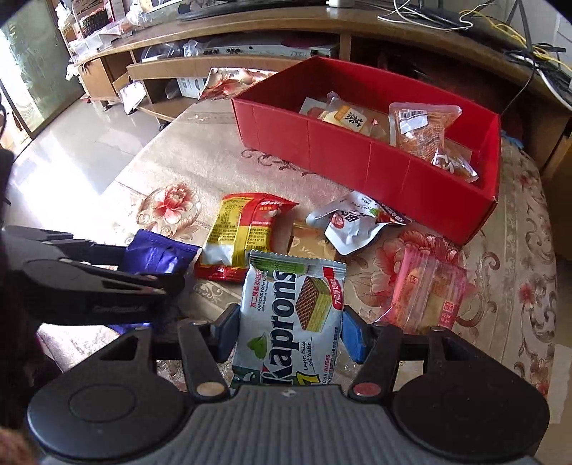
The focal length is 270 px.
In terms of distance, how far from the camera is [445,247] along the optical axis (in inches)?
8.69

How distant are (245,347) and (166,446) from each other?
94mm

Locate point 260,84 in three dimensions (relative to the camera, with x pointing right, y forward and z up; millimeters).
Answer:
(-35, 281, 201)

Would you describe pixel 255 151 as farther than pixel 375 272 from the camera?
Yes

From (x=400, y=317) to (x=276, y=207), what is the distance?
0.443 ft

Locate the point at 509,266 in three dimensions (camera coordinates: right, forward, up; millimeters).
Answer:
(223, 200, -18)

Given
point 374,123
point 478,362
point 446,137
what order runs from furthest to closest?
1. point 446,137
2. point 374,123
3. point 478,362

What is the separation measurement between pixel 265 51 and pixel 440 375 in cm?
56.6

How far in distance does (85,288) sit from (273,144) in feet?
0.79

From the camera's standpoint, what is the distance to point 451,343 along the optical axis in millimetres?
74

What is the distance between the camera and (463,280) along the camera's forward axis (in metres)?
0.18

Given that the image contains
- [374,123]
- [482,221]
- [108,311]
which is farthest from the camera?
[374,123]

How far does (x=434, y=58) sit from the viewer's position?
0.34 m

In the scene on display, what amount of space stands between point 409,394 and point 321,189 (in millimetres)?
239

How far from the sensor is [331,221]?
0.733 feet

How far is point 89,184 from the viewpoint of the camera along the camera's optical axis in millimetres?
794

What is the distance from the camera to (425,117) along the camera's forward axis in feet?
0.79

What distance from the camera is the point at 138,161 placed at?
0.33 meters

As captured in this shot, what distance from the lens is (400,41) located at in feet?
0.94

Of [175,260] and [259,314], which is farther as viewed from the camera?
[175,260]

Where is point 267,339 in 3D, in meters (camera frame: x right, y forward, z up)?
(-0.011, 0.129, -0.046)

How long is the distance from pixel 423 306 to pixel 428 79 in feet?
1.42
